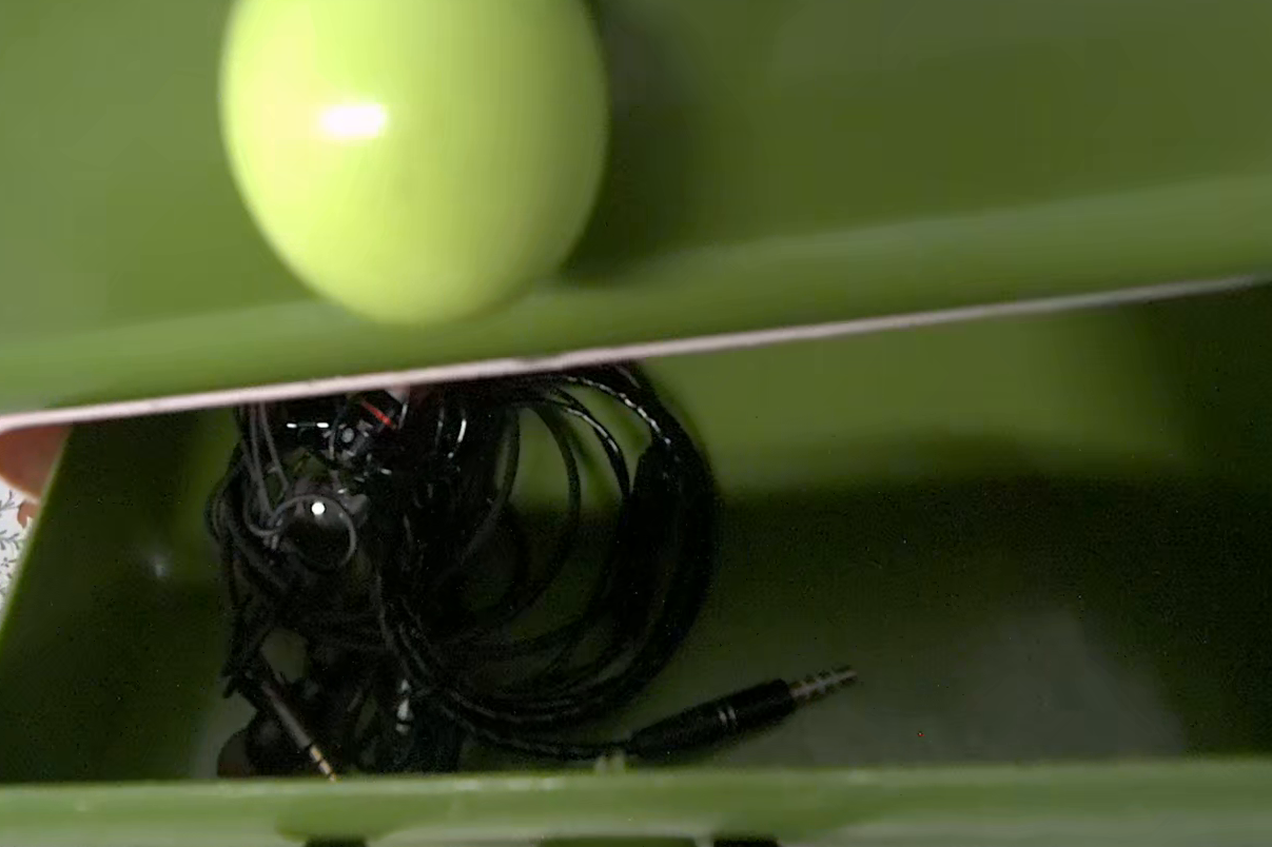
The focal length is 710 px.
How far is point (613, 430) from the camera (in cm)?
16.1
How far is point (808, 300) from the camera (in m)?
0.067
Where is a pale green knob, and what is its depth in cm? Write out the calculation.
Pixel: (413, 74)
Endpoints: (222, 118), (605, 86)
Apparent size = √((605 − 222)² + (118 − 86)²) = 384 px
Actual size ≈ 2.3 cm
Depth = focal length × actual size / apparent size = 710 × 2.3 / 384 = 4.3 cm
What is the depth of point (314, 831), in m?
0.080
